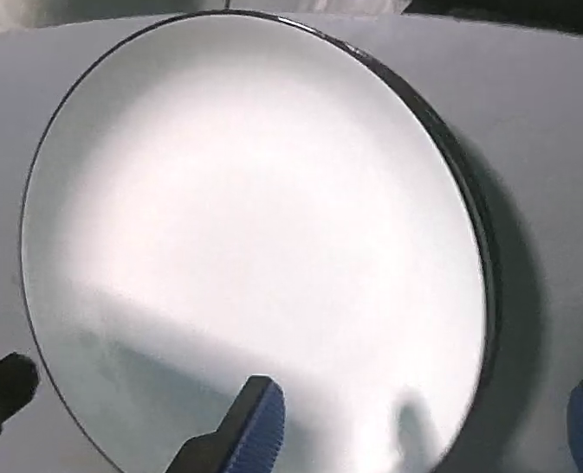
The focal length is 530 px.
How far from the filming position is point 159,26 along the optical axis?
0.155 m

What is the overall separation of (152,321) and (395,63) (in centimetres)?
13.8

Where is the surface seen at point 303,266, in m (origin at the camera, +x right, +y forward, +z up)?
(0.004, 0.191, -0.011)

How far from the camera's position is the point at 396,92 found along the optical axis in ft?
0.431

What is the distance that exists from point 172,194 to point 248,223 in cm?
3.3

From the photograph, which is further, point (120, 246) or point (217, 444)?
point (120, 246)

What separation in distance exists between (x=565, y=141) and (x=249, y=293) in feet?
0.412

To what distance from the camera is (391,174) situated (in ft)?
0.505

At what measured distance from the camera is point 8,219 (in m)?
0.285

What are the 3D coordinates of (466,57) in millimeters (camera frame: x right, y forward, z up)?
(57, 168, 62)

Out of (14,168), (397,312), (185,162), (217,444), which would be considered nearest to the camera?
(217,444)

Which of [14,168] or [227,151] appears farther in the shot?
[14,168]

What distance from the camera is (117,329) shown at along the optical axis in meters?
0.215

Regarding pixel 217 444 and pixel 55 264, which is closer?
pixel 217 444

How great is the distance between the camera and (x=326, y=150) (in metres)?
0.170

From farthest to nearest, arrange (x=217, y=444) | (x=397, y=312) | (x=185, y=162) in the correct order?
(x=185, y=162) > (x=397, y=312) > (x=217, y=444)

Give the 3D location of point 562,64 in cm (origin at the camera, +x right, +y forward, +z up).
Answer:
(8.7, 15.4, 5.9)

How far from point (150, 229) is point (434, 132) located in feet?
0.407

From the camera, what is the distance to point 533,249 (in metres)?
0.166

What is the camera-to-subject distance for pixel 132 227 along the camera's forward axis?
21.0 centimetres

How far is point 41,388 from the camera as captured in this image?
0.967 ft

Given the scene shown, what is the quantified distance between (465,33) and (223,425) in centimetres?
14.5

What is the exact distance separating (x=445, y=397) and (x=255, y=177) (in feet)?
0.325
